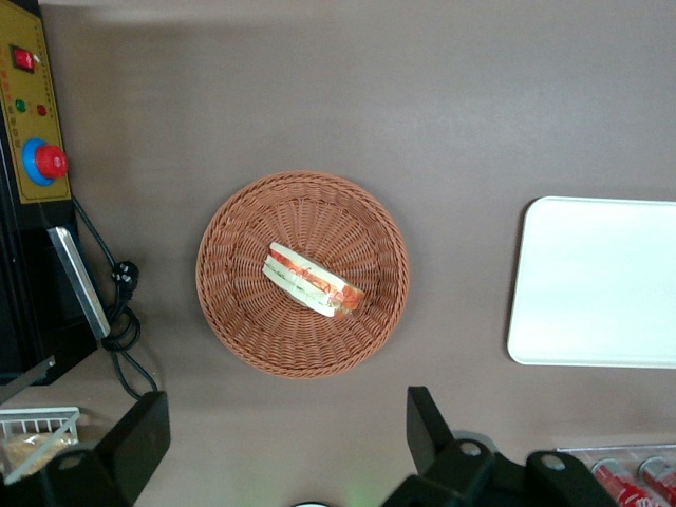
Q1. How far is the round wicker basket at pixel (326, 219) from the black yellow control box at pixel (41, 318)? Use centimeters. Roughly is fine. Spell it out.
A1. thirty-eight centimetres

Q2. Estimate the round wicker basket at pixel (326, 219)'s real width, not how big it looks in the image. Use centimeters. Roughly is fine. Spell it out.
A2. twenty-nine centimetres

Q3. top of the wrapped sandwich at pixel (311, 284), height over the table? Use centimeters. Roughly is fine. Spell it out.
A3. twelve centimetres

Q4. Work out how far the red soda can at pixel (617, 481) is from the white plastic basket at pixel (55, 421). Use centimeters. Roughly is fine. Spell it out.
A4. ninety centimetres

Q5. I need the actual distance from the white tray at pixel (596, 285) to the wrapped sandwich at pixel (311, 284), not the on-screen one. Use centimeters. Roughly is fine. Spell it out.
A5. forty-five centimetres

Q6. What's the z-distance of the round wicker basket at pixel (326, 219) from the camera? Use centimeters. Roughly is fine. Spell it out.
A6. fifty-nine centimetres

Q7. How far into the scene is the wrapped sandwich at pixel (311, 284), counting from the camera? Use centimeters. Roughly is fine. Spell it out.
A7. fifty-two centimetres

